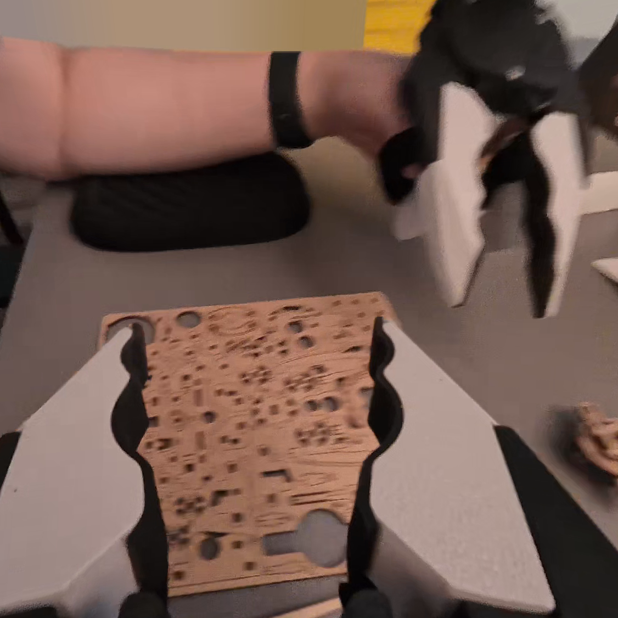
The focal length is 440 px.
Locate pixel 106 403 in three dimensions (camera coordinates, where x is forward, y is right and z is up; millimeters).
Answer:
(91, -44, -21)

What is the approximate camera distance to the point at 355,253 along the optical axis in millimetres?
336

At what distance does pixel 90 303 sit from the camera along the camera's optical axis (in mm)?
276

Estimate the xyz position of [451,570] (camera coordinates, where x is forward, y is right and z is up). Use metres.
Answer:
(0.063, 0.021, -0.038)

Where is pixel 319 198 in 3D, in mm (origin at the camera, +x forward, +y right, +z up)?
(388, 6, 89)

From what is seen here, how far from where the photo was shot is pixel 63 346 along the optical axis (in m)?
0.248

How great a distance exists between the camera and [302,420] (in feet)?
0.734

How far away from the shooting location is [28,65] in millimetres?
307

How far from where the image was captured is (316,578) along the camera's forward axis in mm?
171

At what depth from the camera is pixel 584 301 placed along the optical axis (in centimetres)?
31.8

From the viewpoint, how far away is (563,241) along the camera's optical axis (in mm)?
228

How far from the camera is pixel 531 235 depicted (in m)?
0.242

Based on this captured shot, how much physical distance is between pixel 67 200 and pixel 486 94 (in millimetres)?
307

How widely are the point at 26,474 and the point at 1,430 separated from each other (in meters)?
0.172

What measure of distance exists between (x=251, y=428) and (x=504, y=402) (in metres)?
0.138
